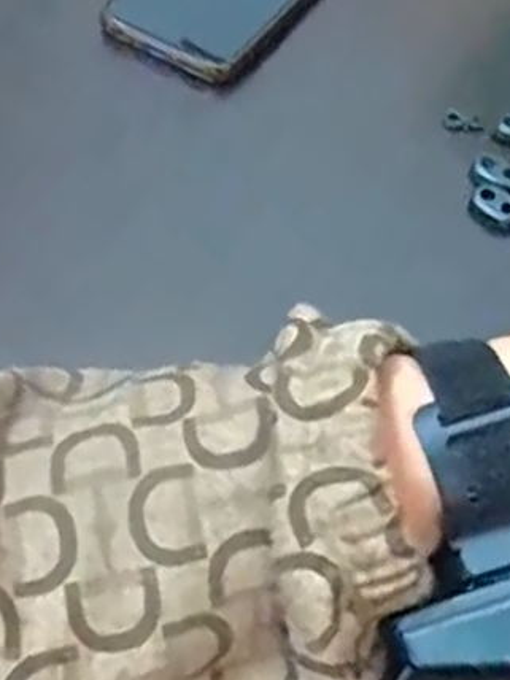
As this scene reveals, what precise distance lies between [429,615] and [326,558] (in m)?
0.047

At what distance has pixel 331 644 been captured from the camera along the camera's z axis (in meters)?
0.267

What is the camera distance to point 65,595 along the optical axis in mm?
266

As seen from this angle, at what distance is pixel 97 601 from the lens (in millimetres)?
268

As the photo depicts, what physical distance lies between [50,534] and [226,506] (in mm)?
47

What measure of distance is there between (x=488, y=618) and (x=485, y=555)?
17mm

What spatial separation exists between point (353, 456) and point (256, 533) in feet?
0.113

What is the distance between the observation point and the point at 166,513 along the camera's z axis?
0.890 feet

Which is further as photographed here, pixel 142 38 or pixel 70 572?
pixel 142 38

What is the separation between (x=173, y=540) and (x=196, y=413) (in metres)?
0.036

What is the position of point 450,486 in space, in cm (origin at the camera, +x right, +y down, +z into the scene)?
(5.1, 3.8, 27.4)

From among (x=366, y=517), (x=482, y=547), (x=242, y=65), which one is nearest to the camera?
(x=366, y=517)

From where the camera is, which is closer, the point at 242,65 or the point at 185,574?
the point at 185,574

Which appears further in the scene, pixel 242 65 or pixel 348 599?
pixel 242 65

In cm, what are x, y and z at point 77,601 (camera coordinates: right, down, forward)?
(-4.6, 6.7, 26.7)

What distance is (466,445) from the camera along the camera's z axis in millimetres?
273

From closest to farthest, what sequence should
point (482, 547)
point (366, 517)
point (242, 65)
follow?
point (366, 517) < point (482, 547) < point (242, 65)

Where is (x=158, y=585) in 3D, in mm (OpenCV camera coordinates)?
(-25, 63, 268)

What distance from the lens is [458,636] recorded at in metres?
0.294

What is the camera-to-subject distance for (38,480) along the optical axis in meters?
0.278

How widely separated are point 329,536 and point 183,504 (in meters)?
0.039

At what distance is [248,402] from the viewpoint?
0.931ft

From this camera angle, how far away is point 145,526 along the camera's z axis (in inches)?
10.66
